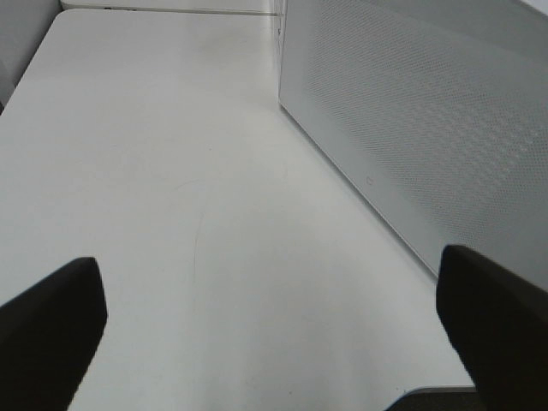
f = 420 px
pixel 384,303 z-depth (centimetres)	39
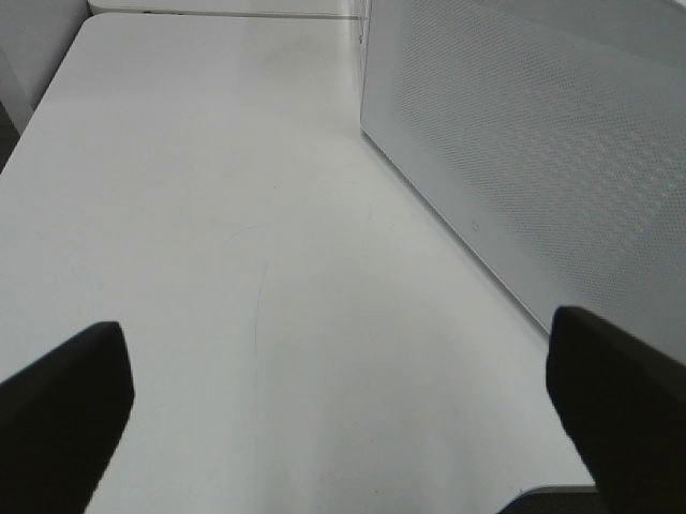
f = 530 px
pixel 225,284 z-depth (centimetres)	43
